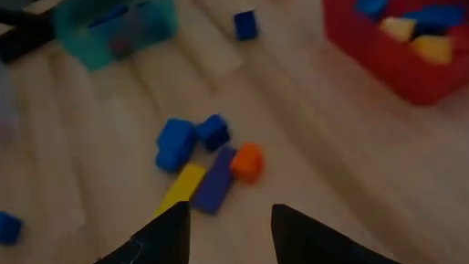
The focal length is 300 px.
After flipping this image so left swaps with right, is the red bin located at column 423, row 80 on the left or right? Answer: Left
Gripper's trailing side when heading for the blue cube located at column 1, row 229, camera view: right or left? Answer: Right
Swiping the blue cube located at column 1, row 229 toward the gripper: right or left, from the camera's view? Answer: Right
